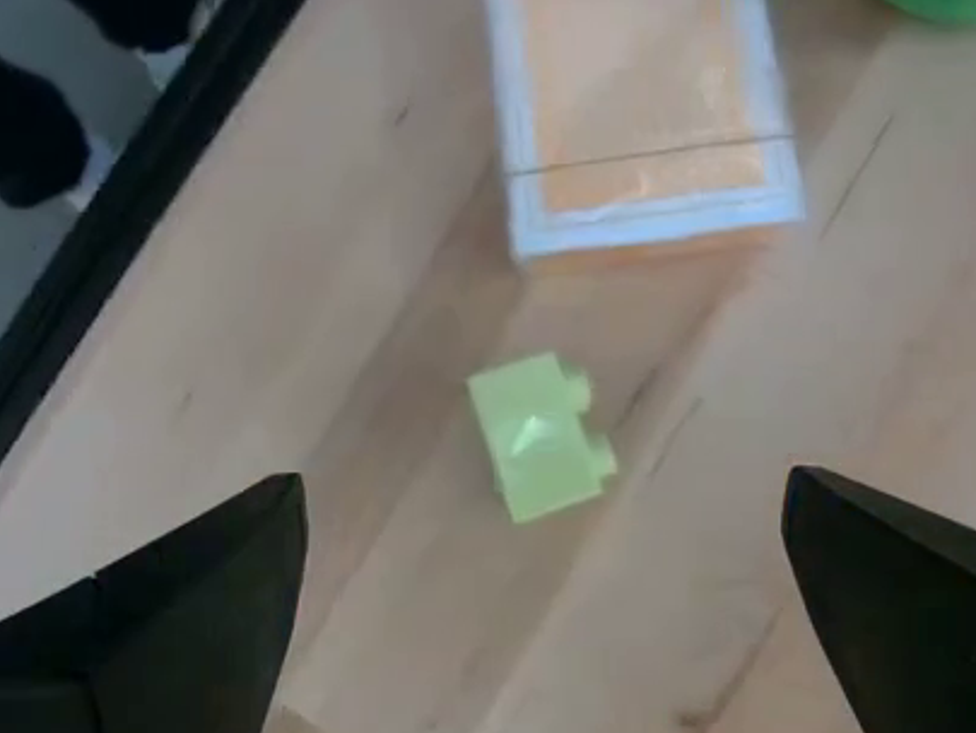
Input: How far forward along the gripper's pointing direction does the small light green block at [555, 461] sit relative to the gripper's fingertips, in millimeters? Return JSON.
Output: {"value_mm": 50}
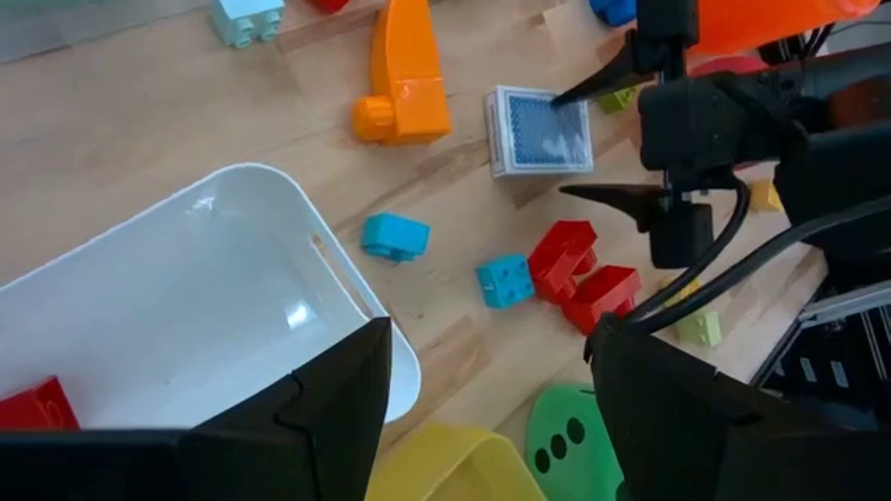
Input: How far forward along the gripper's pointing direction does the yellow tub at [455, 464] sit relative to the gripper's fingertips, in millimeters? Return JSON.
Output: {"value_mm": 94}
